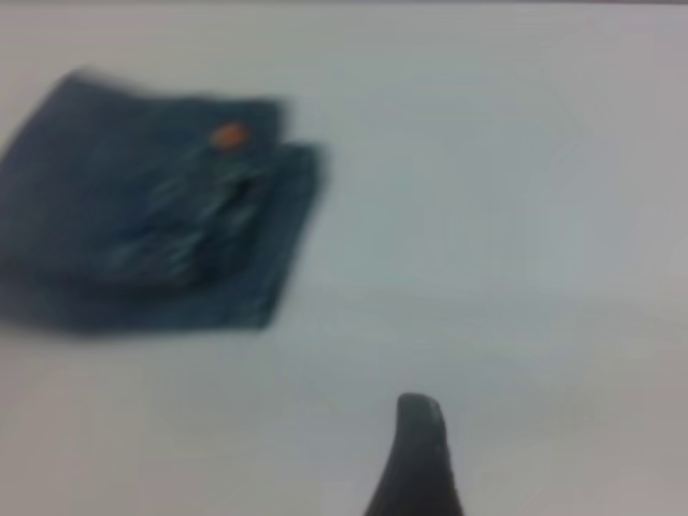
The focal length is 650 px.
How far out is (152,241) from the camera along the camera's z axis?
0.47 metres

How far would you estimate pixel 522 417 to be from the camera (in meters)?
0.40

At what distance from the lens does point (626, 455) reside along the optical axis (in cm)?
37.8

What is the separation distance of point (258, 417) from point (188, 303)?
0.10m

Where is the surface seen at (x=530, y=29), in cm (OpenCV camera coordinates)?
(16.7, -20.4, 57.5)

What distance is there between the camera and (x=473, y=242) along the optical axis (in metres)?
0.47

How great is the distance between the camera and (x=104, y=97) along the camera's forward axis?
0.57 meters

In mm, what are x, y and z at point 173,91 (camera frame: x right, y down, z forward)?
(-145, -151, 578)

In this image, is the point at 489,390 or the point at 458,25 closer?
the point at 489,390

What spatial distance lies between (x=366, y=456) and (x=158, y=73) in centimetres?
39.1

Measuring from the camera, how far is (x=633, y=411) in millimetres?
391

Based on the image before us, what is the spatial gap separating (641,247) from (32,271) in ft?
1.40

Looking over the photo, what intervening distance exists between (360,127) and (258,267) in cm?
15.2

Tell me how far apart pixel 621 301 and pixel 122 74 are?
18.03 inches

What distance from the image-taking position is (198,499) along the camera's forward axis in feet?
1.30

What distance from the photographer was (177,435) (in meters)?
0.42

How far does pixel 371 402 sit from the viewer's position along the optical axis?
41.4 cm

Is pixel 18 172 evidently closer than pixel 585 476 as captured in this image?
No

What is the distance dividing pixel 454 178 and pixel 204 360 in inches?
8.93

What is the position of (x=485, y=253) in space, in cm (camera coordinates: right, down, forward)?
(10.3, -0.7, 46.0)

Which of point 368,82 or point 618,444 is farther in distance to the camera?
point 368,82
